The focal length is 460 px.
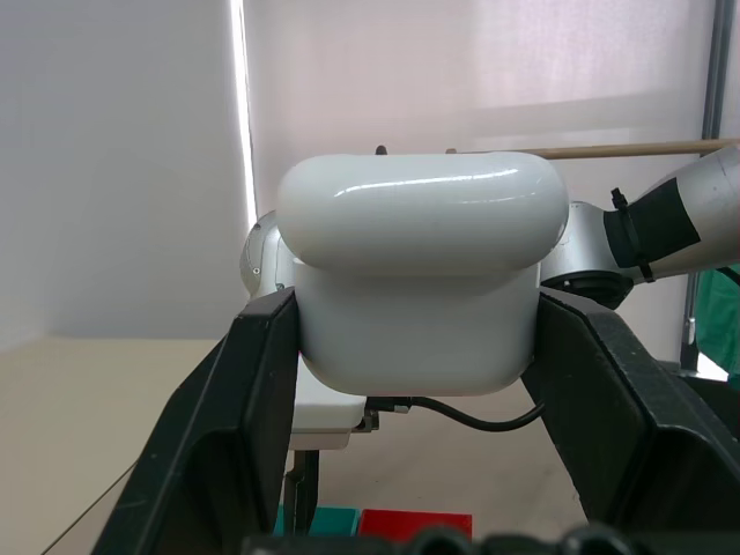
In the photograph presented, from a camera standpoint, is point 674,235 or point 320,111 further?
point 320,111

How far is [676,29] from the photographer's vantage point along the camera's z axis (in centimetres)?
86.7

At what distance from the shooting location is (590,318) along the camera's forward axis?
0.077 meters

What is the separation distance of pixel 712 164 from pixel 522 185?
25.6 cm

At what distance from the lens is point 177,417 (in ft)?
0.205

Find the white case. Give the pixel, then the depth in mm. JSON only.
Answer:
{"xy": [421, 274], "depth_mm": 85}

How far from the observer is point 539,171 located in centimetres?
7.7

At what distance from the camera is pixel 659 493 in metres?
0.062

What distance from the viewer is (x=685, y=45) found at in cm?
87.0

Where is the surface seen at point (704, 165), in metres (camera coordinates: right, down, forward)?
(0.194, -0.066, 0.262)

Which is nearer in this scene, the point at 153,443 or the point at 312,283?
the point at 153,443

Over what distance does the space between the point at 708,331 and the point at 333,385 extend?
3.762 ft

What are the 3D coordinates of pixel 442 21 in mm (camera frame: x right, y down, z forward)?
(145, -533, 929)

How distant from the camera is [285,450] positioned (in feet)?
0.277

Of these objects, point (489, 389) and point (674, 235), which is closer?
point (489, 389)

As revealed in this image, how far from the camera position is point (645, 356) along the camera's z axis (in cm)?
6.7

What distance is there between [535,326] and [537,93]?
0.966 meters
